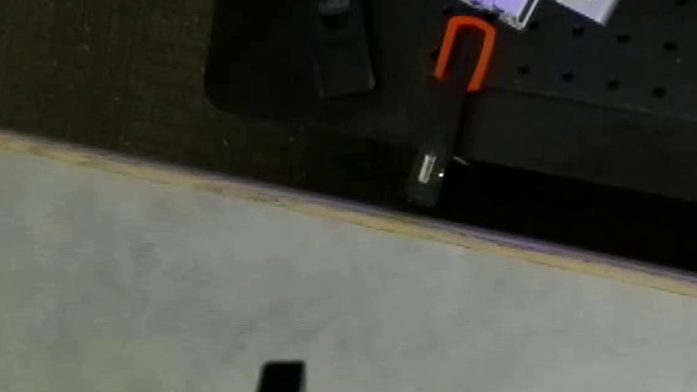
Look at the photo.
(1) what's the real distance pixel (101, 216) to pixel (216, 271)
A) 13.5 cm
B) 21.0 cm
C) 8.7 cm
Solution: C
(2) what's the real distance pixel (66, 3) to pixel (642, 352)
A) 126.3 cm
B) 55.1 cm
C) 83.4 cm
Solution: A
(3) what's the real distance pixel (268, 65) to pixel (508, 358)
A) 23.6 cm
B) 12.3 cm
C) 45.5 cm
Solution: A
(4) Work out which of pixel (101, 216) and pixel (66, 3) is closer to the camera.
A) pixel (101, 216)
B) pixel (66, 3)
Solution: A
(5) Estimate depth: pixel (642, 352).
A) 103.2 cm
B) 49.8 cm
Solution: B
